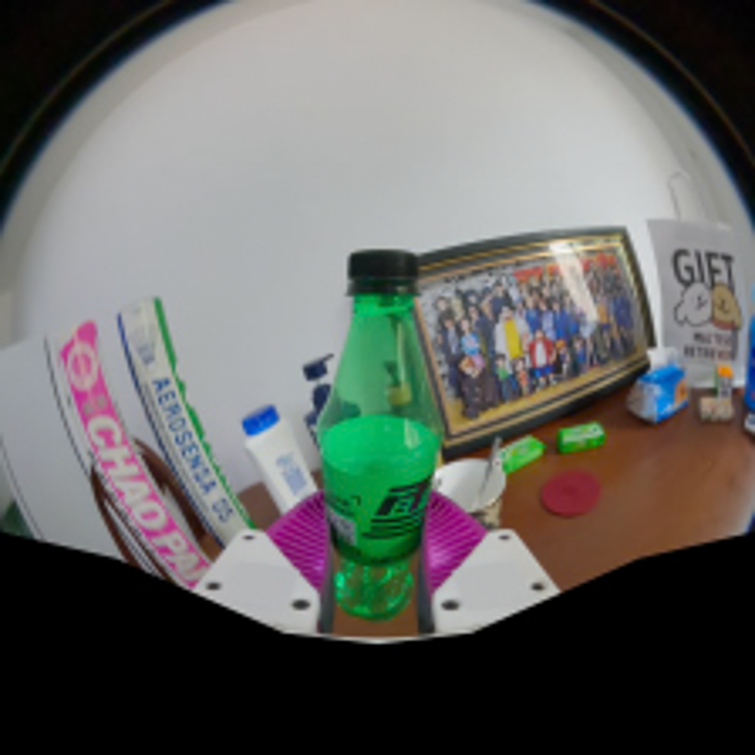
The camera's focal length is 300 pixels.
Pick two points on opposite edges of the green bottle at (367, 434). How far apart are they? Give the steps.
Physical size ≈ 4.4 cm
Opposite edges: (318, 434), (439, 434)
Size in the image = 439 - 318 = 121 px
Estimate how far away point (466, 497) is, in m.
0.318
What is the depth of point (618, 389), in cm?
48.1
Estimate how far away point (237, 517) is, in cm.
32.4
